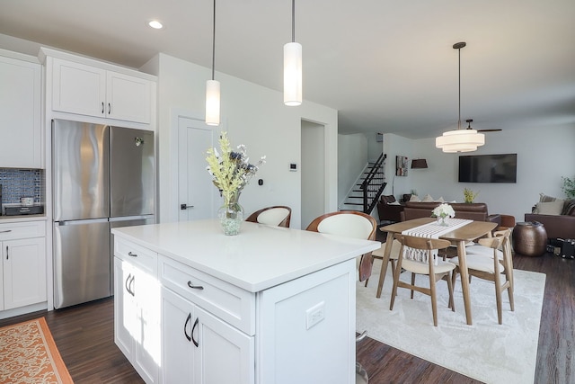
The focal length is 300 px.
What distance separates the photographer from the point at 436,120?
22.7ft

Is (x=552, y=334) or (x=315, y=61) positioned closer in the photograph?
(x=552, y=334)

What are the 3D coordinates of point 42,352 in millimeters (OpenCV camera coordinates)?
(-1752, 1145, 2125)

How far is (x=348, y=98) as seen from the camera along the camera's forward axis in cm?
511

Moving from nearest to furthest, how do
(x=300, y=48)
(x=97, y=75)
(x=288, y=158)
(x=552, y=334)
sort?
1. (x=300, y=48)
2. (x=552, y=334)
3. (x=97, y=75)
4. (x=288, y=158)

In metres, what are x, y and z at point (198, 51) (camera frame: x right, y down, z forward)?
(-0.99, -1.55, 3.28)

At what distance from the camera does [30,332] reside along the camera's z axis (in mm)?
2385

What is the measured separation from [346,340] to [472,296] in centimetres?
246

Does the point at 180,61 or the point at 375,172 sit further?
the point at 375,172

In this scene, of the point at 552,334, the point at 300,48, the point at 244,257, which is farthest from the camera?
the point at 552,334

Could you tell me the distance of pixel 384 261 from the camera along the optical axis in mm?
3094

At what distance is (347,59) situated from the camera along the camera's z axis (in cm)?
350

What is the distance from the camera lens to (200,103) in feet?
12.0

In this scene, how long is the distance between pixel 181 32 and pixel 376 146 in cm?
844

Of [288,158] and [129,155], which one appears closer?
[129,155]

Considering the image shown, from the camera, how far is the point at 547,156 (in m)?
7.89

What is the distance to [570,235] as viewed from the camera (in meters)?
4.93

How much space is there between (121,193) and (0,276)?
1.16m

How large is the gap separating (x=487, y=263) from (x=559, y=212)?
4165 millimetres

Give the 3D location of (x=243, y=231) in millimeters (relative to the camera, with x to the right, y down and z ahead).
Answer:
(-296, 268, 2016)

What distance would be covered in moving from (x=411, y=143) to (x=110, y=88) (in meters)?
9.34

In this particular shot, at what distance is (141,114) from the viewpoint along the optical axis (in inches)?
130

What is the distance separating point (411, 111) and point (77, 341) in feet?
20.4
